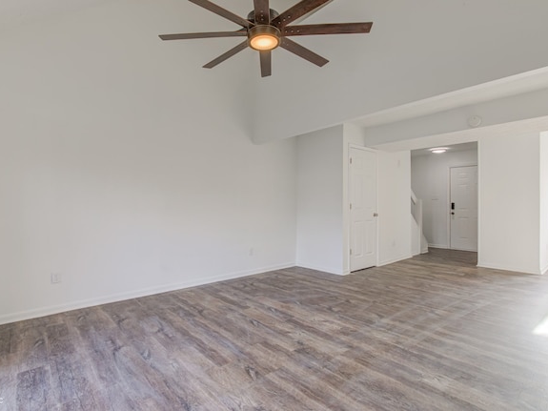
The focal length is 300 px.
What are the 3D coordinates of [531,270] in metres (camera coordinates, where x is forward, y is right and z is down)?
(5.10, 4.30, 1.09)

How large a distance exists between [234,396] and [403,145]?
4.46 m

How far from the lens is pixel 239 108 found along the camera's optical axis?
4.87 metres

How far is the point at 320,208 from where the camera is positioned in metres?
5.25

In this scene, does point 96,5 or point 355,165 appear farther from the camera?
point 355,165

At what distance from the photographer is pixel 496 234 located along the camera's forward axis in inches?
216

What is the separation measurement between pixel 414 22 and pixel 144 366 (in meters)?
3.90

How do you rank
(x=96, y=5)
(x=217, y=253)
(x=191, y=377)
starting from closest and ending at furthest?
(x=191, y=377)
(x=96, y=5)
(x=217, y=253)

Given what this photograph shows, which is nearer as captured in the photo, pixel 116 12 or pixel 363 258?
pixel 116 12

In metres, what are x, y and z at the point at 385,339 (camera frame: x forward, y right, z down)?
(2.63, 0.97, 1.18)

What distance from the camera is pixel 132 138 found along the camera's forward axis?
3767 mm

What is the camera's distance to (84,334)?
271cm

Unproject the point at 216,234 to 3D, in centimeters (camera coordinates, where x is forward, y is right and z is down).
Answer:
(462, -90, 45)

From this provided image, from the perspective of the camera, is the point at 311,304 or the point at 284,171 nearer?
the point at 311,304

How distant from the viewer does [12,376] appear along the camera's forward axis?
80.2 inches

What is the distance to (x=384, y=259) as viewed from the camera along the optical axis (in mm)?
5673

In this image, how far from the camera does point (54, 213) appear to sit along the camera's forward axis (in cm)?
322

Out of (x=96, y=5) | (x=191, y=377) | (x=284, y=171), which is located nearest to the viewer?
(x=191, y=377)

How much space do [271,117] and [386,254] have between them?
3.36 metres

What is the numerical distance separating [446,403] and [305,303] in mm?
1862

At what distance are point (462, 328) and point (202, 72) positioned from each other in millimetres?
4532

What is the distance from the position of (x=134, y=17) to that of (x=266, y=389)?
14.3 feet

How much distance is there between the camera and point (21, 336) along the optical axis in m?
2.68
